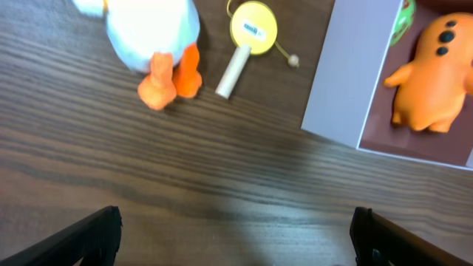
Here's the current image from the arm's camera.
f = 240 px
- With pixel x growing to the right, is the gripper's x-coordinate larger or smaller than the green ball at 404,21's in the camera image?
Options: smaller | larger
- smaller
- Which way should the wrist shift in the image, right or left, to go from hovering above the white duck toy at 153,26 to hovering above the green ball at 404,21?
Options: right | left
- right
